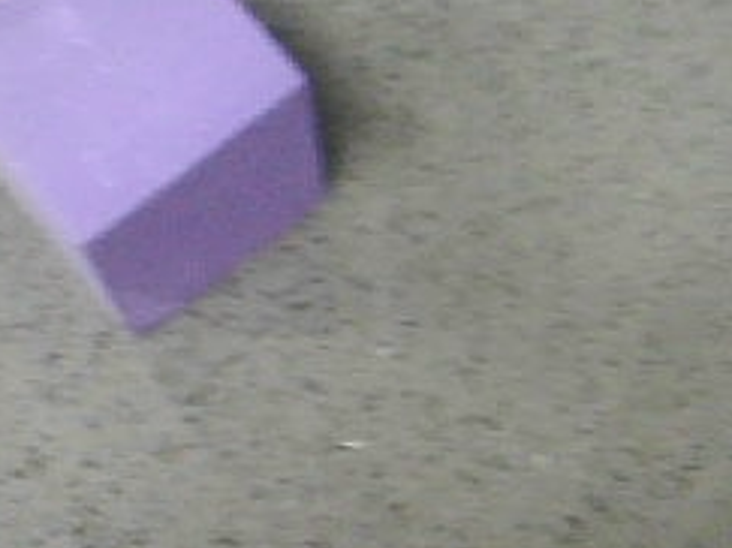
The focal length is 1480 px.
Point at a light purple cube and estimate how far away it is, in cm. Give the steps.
Position in the image: (137, 106)
Edges: (25, 200), (254, 22)
Size in the image = sqrt((254 - 25)^2 + (200 - 22)^2) = 290 px
Physical size: about 6.1 cm
Distance from the camera = focal length * physical size / size in the image = 1480 * 6.1 / 290 = 31.1 cm
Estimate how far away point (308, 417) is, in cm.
35.7
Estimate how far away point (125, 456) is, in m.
0.354
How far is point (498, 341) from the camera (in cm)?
36.3
